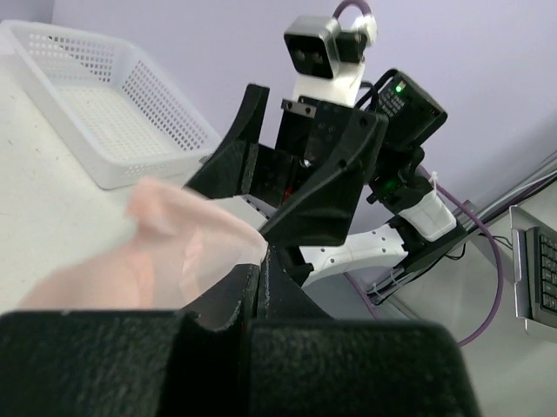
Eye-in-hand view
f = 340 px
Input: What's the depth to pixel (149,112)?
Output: The depth is 0.76 m.
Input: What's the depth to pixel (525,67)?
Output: The depth is 0.53 m.
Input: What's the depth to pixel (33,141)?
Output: The depth is 0.55 m.
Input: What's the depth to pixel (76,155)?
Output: The depth is 0.58 m.
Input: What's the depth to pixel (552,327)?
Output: The depth is 0.50 m.
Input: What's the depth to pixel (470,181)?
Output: The depth is 0.63 m.
